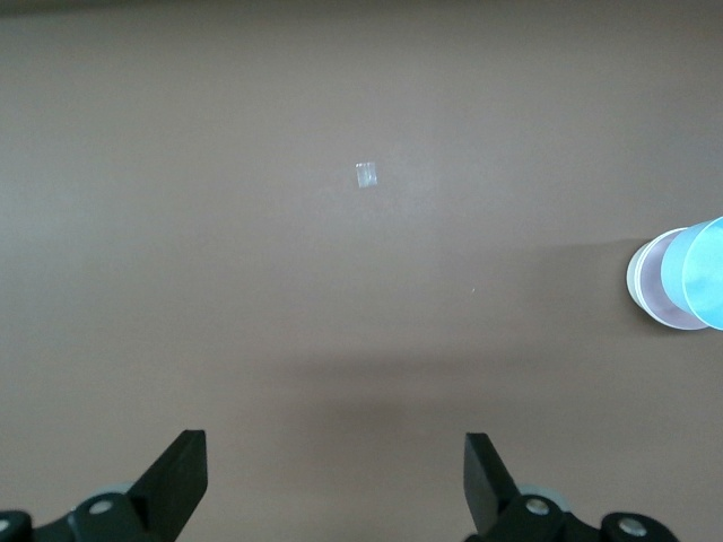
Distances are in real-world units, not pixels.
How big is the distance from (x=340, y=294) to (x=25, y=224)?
0.461m

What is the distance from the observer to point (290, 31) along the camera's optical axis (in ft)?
1.879

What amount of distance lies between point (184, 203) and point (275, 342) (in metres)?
0.226

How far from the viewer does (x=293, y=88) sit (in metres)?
0.576

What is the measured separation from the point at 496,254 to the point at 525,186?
0.307 ft

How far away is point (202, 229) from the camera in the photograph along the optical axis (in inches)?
23.38

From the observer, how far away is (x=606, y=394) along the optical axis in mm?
560

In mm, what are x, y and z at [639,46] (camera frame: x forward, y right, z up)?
(539, 341, 284)

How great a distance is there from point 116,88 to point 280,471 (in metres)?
0.572

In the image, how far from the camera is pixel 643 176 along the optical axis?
0.546 meters

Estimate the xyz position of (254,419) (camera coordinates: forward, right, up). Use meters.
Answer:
(0.599, -0.151, -0.197)

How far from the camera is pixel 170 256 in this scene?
60.0 cm

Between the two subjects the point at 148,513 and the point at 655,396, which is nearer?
the point at 148,513

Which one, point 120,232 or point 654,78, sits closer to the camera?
point 654,78

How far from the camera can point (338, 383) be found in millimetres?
588

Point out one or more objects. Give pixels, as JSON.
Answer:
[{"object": "blue disc", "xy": [706, 289]}]

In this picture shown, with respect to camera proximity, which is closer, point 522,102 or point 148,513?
point 148,513

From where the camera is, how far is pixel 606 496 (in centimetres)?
56.4
